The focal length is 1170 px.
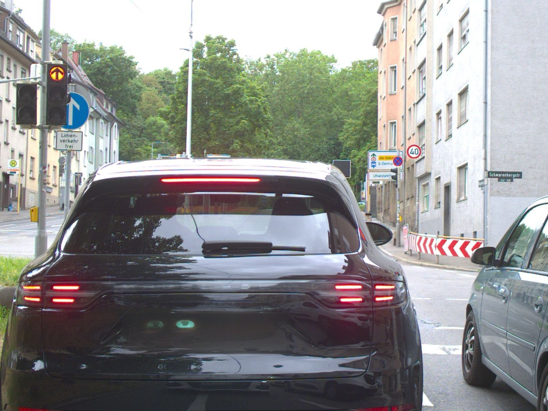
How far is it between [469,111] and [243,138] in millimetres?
23547

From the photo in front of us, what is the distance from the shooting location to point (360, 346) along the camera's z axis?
4.89 meters

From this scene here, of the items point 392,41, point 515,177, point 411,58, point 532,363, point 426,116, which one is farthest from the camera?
point 392,41

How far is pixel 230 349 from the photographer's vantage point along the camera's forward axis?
491 cm

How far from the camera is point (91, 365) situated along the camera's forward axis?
4.97m

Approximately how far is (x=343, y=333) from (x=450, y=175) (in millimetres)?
43236

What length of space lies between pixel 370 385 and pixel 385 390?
10 centimetres

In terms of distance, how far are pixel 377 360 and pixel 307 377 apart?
0.40 m

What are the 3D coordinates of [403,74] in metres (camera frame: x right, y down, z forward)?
(7.16, -7.23, 64.96)

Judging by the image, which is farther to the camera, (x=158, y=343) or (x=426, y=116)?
(x=426, y=116)

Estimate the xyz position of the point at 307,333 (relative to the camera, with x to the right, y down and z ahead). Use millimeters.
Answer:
(142, 538, 4955)

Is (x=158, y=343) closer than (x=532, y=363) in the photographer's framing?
Yes

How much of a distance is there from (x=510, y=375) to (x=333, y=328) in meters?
3.63

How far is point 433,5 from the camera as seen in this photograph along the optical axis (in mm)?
53030

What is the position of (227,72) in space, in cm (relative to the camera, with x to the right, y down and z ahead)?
(-246, -699, 6209)

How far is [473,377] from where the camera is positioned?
9287mm

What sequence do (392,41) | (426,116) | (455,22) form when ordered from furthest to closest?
1. (392,41)
2. (426,116)
3. (455,22)

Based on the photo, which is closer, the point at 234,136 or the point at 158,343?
the point at 158,343

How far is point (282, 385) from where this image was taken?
15.9 ft

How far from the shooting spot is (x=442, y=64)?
50.3 meters

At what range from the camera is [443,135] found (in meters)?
50.1

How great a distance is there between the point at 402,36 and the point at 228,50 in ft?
32.7

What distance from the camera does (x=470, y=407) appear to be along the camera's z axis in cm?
855
